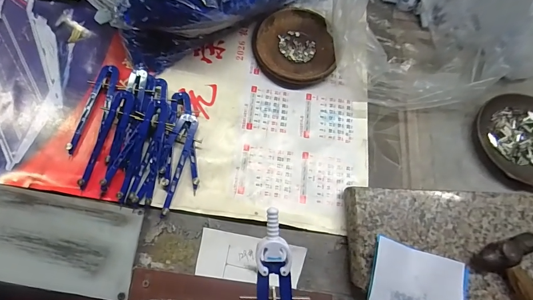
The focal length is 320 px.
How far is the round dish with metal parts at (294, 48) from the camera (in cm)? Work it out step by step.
Edge pixels: (252, 48), (334, 48)
Actual span ≈ 11.0 cm
Apparent span = 334 − 252 = 82 px
Depth = focal length × actual span / apparent span = 320 × 11.0 / 82 = 42.9 cm
